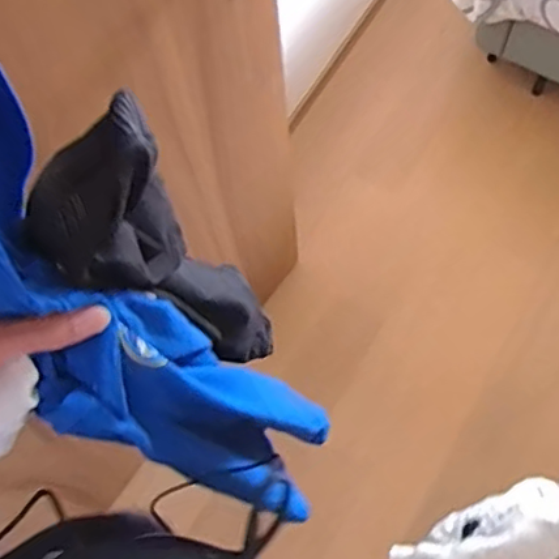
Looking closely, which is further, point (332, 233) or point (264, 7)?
point (332, 233)

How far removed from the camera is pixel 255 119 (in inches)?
43.78

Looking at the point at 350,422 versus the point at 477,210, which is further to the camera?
the point at 477,210

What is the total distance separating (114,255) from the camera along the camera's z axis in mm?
434

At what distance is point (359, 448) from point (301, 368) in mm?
217

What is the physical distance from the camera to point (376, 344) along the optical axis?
1.587 metres

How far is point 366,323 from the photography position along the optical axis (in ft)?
5.301

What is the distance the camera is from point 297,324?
1601mm

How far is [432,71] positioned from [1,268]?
65.70 inches

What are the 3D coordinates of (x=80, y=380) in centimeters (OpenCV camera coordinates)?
(-12.2, 6.2, 45.2)

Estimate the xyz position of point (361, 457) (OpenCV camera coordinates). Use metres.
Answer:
(0.162, 0.353, 1.445)

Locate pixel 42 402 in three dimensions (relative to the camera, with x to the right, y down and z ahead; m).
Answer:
(-0.144, 0.075, 0.452)

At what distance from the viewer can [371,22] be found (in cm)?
197.1

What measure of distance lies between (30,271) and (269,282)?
3.872 ft

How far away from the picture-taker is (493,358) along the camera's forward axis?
155.1 centimetres

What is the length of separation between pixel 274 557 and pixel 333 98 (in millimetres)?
1086

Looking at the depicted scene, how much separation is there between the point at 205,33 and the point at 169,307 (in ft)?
1.633

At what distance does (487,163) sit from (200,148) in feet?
3.200

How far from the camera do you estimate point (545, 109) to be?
1813mm

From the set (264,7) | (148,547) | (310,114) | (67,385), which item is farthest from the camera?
(310,114)

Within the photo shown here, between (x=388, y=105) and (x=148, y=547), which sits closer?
(x=148, y=547)

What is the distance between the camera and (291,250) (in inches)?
62.41

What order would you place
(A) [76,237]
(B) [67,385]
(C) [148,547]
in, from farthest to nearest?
1. (C) [148,547]
2. (B) [67,385]
3. (A) [76,237]
